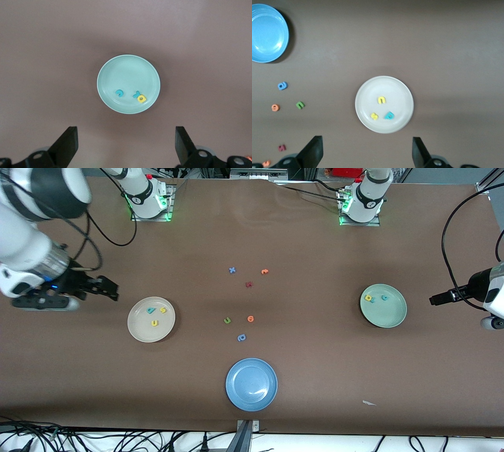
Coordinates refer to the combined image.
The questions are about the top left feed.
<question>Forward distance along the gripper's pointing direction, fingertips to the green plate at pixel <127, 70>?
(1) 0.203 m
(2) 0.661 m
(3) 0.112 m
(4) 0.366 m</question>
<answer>(4) 0.366 m</answer>
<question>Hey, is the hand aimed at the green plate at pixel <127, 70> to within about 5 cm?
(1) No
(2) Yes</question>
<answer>(2) Yes</answer>
